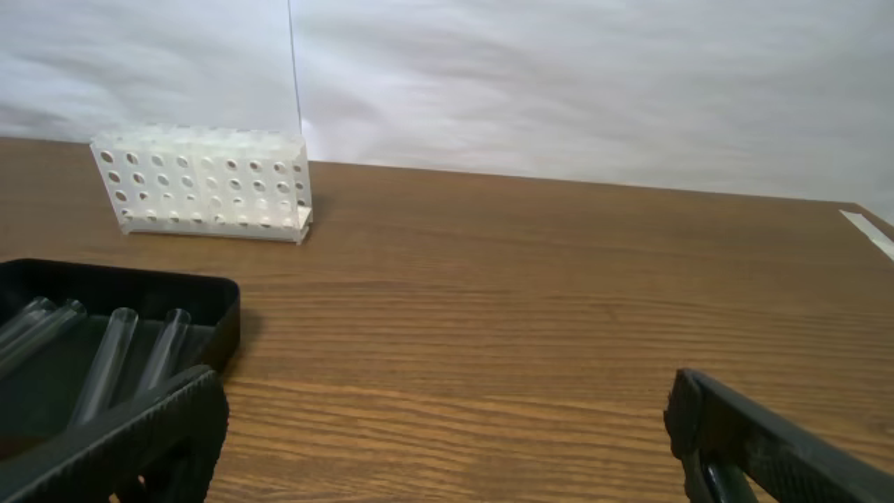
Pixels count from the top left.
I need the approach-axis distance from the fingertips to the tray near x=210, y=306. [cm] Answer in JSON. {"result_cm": 20.4}
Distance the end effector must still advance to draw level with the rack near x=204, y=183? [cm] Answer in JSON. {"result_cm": 33.6}
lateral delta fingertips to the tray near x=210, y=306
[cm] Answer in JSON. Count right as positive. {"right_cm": -17.9}
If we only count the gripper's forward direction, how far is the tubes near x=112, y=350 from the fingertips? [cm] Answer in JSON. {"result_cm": 17.0}
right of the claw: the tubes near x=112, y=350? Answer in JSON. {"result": false}
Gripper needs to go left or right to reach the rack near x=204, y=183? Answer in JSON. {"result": "left"}
